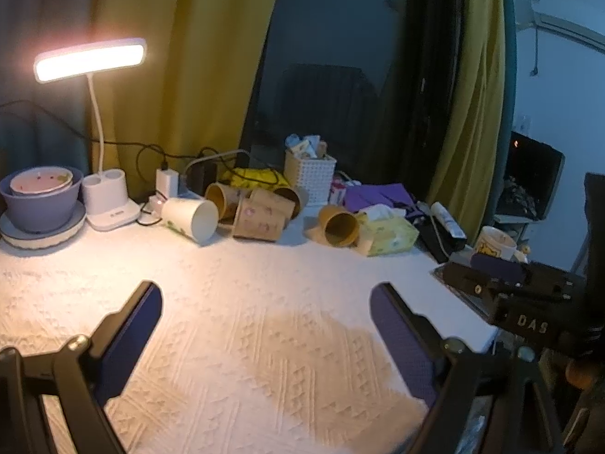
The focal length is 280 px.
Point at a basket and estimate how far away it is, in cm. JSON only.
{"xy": [313, 175], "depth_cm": 64.5}
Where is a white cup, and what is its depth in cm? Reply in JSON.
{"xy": [192, 218], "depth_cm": 43.9}
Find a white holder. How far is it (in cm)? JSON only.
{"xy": [108, 204], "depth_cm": 47.7}
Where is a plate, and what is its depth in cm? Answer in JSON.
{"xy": [21, 239], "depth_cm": 31.9}
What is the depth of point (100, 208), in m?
0.466
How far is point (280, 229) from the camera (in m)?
0.486
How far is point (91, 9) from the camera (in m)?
0.306
